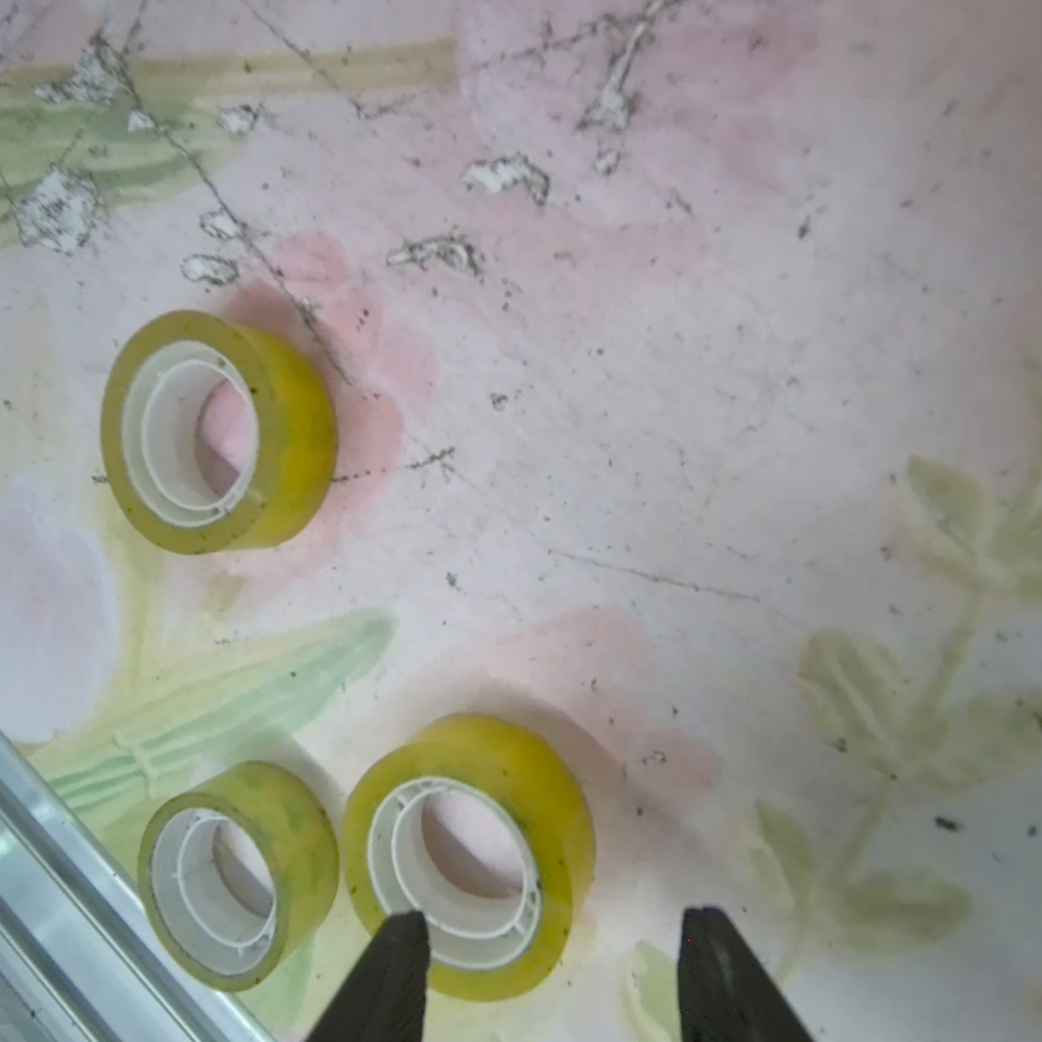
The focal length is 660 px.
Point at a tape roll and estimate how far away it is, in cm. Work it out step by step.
Location: (499, 941)
Opposite edges: (376, 763), (567, 936)
Size in pixels = sqrt((567 - 376)^2 + (936 - 763)^2) = 258 px
Actual size ≈ 4.6 cm
Depth = focal length * actual size / size in pixels = 660 * 4.6 / 258 = 11.8 cm
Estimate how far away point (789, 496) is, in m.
0.116
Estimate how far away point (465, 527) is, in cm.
13.6
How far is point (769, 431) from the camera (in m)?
0.116
